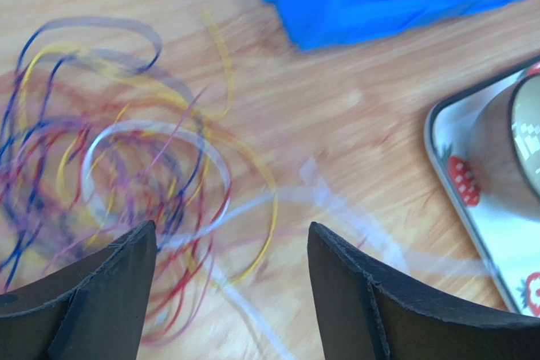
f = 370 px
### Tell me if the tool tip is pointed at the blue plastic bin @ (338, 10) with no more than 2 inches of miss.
nope

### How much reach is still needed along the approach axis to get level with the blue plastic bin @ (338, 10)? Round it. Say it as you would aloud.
seven inches

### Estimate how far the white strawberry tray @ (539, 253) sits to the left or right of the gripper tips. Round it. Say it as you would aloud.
right by twelve inches

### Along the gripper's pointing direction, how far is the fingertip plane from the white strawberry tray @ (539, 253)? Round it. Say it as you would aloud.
four inches

